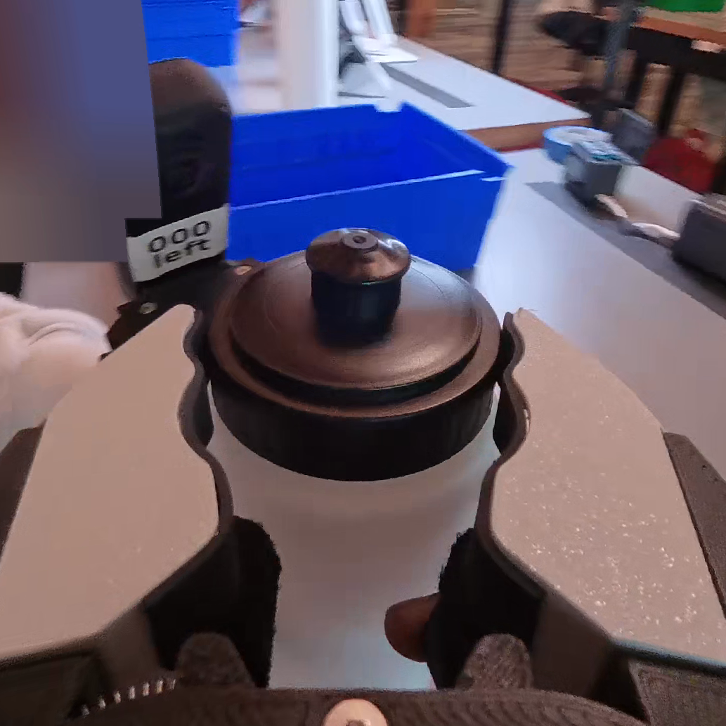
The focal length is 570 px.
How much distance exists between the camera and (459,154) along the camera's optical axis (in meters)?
0.545

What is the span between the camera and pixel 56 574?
0.068m

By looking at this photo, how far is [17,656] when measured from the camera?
0.060 metres

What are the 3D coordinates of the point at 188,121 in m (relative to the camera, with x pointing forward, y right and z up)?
(0.157, -0.050, 0.069)

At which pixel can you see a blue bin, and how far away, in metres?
[358, 169], 0.640 metres

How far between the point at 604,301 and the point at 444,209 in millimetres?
167

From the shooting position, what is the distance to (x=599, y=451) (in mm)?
88

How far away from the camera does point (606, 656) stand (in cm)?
6.3

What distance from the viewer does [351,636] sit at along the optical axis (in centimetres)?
26.7

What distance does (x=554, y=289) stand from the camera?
1.710 ft

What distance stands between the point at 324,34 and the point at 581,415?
2.452 ft

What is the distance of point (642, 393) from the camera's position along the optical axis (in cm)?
41.7

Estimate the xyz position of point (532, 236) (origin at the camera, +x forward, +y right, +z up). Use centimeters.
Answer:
(60.0, 17.9, 13.6)

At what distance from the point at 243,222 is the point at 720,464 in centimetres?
36.0
